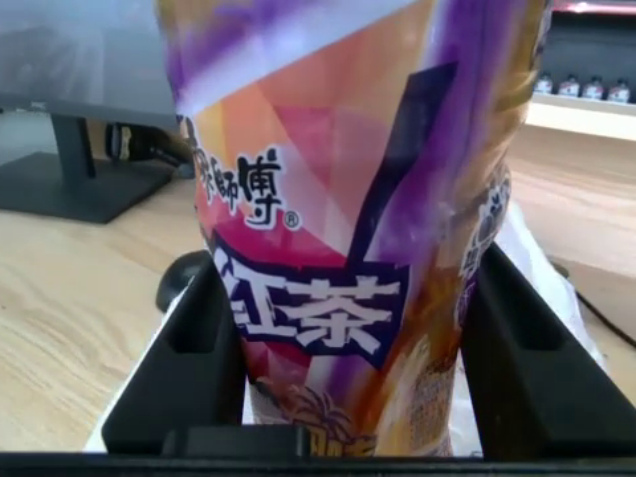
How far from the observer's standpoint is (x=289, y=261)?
0.070 m

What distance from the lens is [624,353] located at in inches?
14.43

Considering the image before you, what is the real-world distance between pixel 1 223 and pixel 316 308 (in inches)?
22.02

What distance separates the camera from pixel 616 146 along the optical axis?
0.434 m

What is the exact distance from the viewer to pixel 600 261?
0.488 m

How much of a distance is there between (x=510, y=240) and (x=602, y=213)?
220 millimetres

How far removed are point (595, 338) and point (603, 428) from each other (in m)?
0.381

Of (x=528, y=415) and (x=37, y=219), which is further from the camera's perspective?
(x=37, y=219)

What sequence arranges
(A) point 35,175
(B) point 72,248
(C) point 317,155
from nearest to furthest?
(C) point 317,155 < (B) point 72,248 < (A) point 35,175

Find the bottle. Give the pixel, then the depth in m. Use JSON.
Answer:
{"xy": [347, 227], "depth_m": 0.066}

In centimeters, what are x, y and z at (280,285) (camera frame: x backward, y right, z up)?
(-7.3, -0.6, -0.8)

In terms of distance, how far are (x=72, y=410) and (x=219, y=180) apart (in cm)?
28.1

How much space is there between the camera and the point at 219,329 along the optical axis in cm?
8.8

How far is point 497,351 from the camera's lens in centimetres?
8.4

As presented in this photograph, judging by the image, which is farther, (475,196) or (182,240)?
(182,240)

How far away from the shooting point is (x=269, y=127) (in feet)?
0.196

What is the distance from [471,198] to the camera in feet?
0.227

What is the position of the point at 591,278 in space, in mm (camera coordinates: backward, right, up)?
(-471, 298, -44)
